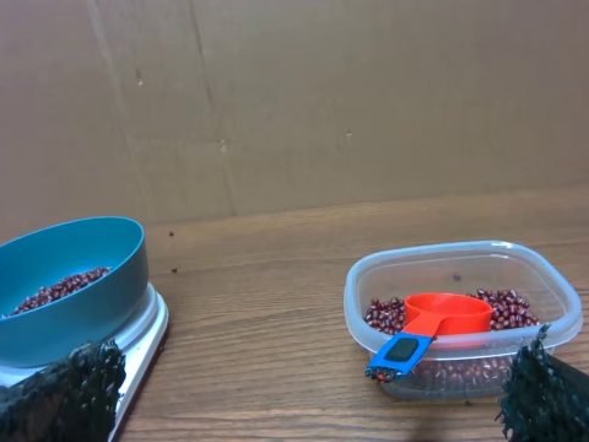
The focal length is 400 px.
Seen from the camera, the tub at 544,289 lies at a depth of 29cm.
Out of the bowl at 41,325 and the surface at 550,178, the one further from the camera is the surface at 550,178.
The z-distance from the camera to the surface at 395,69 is 54cm.
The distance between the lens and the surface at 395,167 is 60cm.
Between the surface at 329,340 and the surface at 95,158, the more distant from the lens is the surface at 95,158.
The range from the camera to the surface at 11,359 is 31cm.
